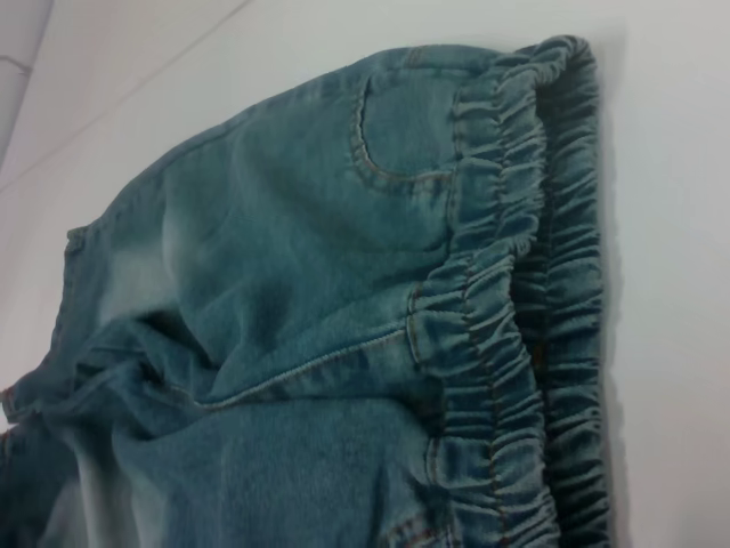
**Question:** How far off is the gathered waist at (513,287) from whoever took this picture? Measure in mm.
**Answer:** 244 millimeters.

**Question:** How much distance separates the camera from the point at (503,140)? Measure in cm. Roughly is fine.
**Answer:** 26 centimeters.

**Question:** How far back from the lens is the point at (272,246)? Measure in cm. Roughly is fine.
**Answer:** 36 centimeters.

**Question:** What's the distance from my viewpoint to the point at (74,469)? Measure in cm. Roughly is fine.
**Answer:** 44 centimeters.

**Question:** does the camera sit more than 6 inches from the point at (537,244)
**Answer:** Yes.

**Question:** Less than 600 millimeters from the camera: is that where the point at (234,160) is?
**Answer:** Yes.

